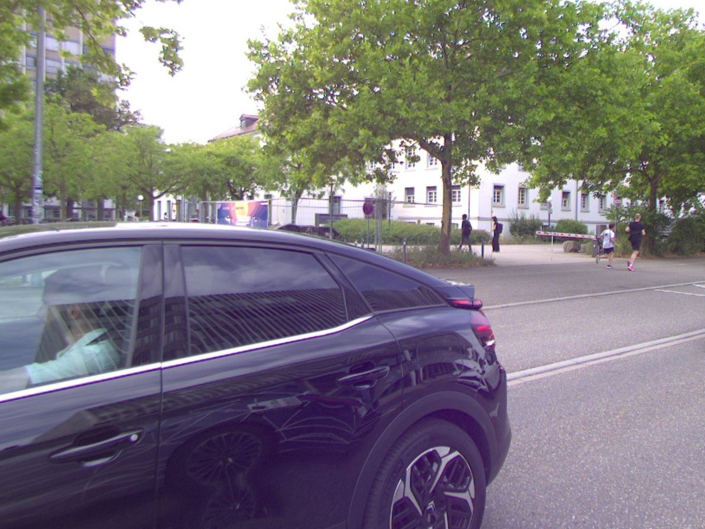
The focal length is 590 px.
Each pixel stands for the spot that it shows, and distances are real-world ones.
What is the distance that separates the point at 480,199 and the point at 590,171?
14.2 m

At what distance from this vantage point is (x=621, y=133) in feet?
56.8

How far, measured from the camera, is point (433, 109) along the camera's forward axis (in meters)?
14.2

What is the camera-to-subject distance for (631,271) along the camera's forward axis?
1834 centimetres

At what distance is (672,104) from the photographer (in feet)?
79.0

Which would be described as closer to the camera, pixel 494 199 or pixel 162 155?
pixel 162 155

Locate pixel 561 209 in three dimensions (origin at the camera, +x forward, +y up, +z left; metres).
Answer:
(47.12, 4.34, -17.16)

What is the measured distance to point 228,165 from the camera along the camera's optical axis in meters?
33.1

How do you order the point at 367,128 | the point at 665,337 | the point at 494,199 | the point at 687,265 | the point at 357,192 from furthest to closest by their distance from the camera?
1. the point at 357,192
2. the point at 494,199
3. the point at 687,265
4. the point at 367,128
5. the point at 665,337

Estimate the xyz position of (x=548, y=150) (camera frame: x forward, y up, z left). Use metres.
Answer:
(14.86, 2.85, -5.11)

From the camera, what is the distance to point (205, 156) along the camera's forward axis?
3177 centimetres

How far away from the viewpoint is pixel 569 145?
51.6 feet

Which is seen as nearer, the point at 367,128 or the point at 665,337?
the point at 665,337

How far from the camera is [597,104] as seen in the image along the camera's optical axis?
596 inches

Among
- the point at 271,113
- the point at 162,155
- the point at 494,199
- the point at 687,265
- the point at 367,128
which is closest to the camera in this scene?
the point at 367,128

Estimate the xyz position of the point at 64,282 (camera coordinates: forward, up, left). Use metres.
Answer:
(2.20, -0.06, 1.03)

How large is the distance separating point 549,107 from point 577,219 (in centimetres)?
3224

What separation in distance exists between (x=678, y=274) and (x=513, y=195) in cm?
2631

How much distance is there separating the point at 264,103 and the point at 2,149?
11733mm

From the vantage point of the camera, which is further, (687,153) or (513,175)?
(513,175)

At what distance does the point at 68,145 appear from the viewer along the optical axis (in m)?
26.1

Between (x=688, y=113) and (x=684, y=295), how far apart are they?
42.0 ft

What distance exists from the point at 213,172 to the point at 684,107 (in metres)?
23.3
